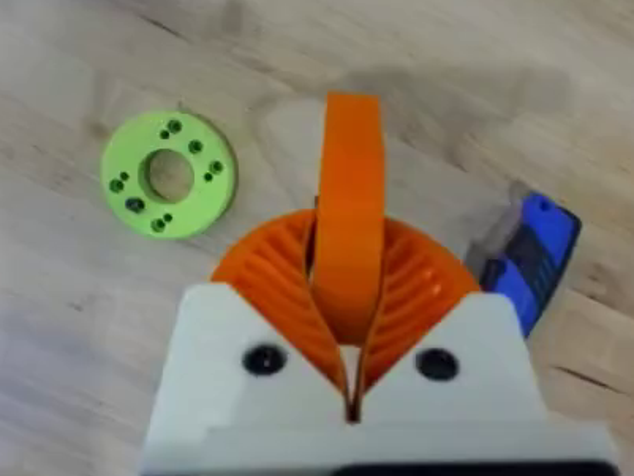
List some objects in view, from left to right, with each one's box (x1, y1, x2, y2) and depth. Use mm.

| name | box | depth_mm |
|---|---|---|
| lime green ring | [101, 111, 237, 239] | 394 |
| blue object | [481, 193, 582, 337] | 401 |

